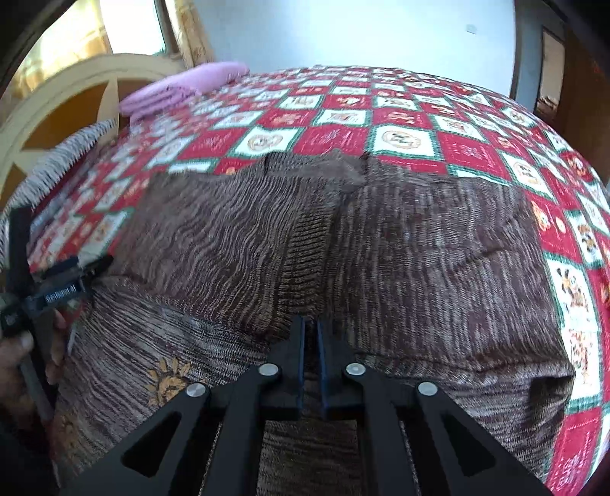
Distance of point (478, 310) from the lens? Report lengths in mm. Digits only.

105

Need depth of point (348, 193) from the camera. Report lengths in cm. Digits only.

17.2

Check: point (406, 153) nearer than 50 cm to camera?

Yes.

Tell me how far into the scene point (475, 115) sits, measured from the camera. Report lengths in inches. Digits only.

12.4

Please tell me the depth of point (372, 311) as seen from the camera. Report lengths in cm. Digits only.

12.0

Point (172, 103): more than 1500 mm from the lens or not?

No.

